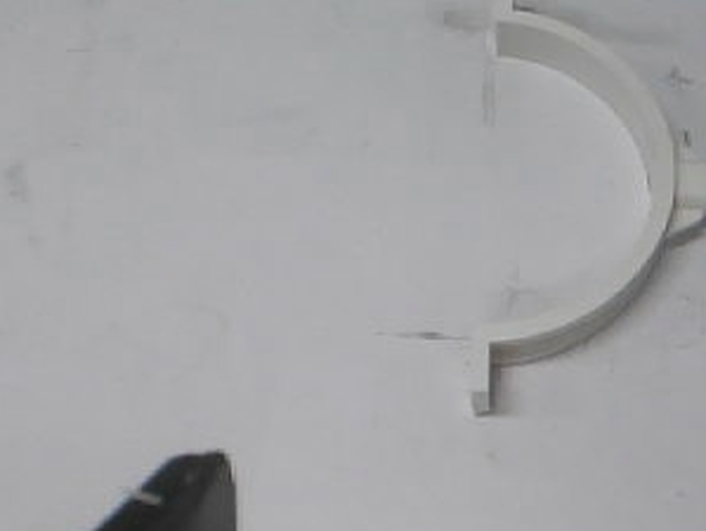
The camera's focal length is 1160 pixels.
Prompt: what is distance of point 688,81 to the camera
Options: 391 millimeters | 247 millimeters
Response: 391 millimeters

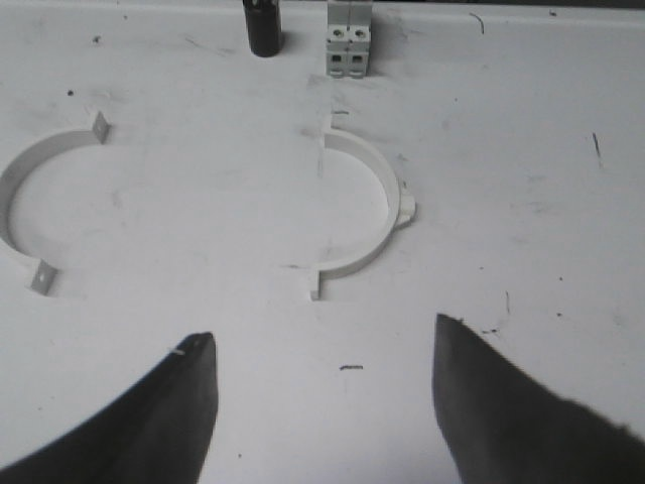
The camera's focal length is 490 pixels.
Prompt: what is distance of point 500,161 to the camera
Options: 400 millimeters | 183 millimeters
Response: 400 millimeters

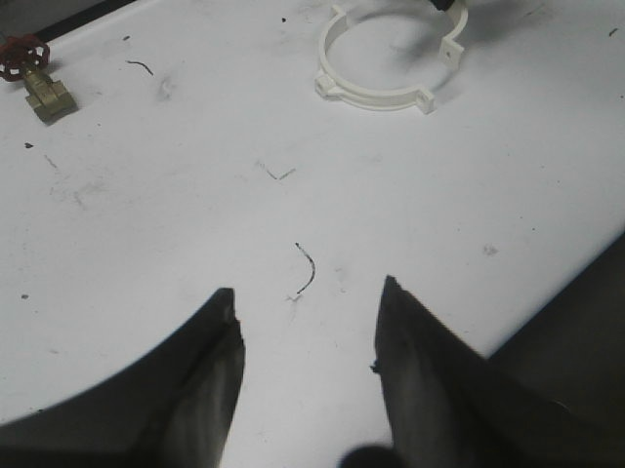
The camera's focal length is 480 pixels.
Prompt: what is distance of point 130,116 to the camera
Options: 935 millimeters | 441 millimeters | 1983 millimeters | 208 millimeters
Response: 441 millimeters

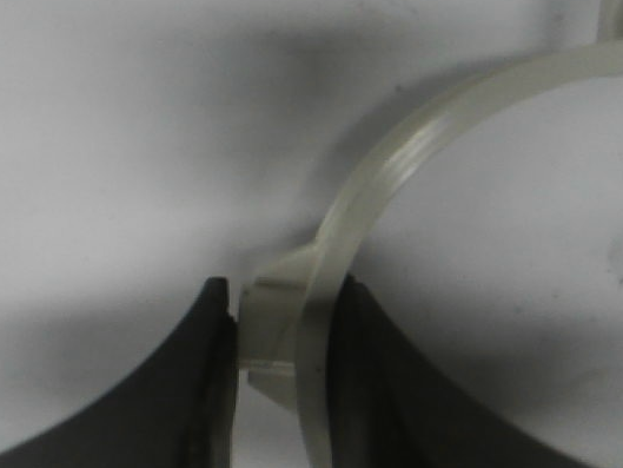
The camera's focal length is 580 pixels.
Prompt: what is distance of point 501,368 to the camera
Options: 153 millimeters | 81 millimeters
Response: 153 millimeters

